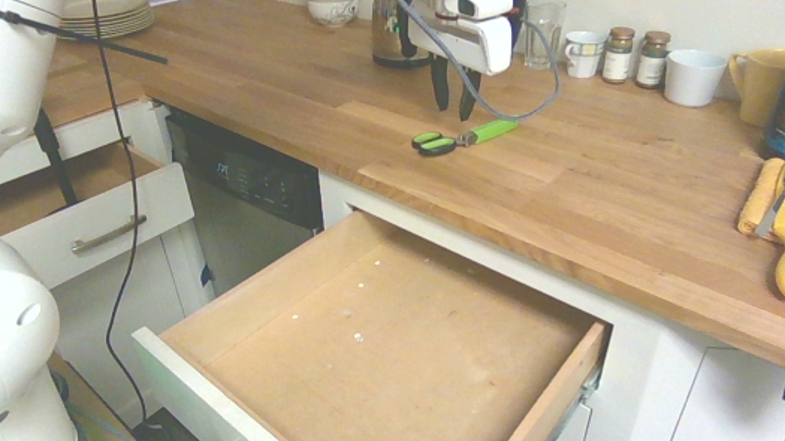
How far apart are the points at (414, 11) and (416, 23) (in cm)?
1.8
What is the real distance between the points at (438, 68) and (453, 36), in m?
0.076
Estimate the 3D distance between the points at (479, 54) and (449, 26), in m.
0.073
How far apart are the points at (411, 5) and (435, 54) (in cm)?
8.4
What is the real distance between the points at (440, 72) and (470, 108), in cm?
7.4
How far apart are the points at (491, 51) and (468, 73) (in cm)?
7.5
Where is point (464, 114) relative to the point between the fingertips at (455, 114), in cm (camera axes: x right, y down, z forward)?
1.1, 0.5, -3.2
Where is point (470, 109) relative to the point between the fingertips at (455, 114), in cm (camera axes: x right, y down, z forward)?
2.1, -0.3, -2.9
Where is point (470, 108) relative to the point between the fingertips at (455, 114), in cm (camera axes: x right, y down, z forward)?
2.0, -0.5, -3.1
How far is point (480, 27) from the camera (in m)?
0.789
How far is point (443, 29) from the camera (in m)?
0.870
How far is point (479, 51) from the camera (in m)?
0.819
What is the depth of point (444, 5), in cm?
81.1
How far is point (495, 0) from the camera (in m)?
0.784
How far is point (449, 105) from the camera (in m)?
0.958
